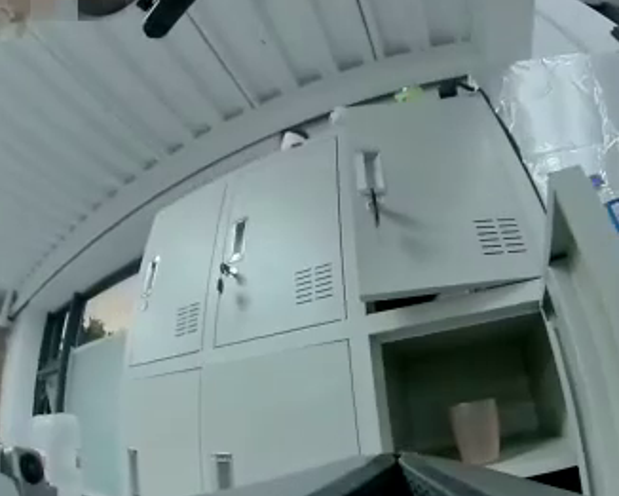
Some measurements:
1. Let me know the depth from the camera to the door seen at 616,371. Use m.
0.096
